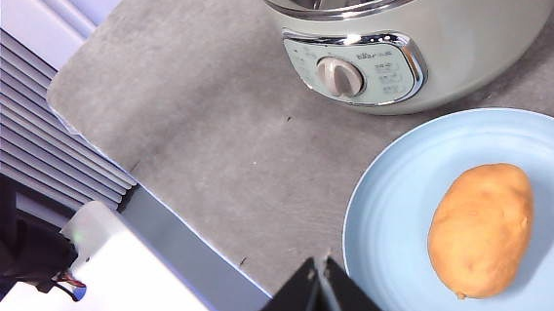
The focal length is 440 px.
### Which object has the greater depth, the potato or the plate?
the plate

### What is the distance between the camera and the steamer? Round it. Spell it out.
thirty-two centimetres

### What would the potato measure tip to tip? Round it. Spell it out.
nine centimetres

